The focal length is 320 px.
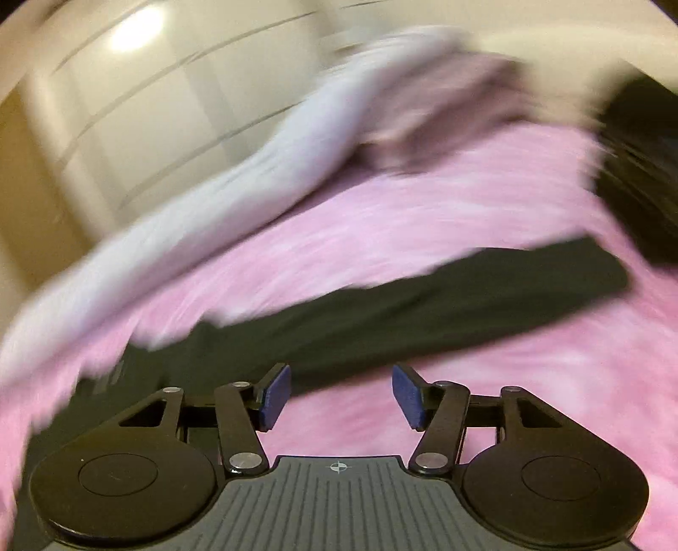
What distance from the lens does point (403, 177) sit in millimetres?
600

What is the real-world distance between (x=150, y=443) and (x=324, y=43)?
1.88 metres

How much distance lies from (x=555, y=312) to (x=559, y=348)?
0.132 ft

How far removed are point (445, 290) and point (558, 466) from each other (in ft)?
0.85

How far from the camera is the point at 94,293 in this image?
0.54m

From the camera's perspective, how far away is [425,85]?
497mm

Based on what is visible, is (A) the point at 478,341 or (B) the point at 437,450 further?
(A) the point at 478,341

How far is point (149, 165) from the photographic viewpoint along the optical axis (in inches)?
55.44

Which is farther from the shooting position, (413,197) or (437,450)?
(413,197)

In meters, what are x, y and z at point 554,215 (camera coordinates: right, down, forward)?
(0.266, -0.099, 0.330)

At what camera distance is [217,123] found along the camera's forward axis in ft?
4.64

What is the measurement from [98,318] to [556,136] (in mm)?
1078

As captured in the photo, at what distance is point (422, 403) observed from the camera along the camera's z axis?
95mm

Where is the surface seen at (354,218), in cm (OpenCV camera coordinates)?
(1.6, -12.6, 52.7)

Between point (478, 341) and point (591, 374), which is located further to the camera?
point (478, 341)

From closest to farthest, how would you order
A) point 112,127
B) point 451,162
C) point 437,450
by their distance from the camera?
point 437,450 < point 451,162 < point 112,127

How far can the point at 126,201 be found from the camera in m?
1.46

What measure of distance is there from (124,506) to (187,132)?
1818mm

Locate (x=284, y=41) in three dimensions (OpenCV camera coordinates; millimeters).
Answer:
(-325, -1338, 1264)

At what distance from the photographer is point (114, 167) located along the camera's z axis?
4.370 feet

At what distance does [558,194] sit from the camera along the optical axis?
1.190 ft

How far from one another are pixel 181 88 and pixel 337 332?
1.71m

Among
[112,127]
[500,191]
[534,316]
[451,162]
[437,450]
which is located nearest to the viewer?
[437,450]
